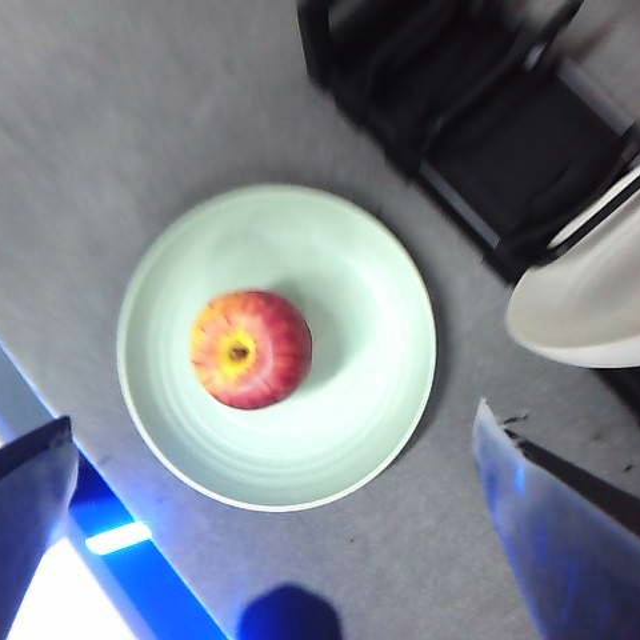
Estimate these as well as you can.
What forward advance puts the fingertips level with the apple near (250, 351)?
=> 18.8 centimeters forward.
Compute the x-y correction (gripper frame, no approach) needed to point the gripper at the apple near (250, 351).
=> 1.6 centimeters left; 6.5 centimeters down.
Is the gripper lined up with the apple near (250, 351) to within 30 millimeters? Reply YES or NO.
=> NO
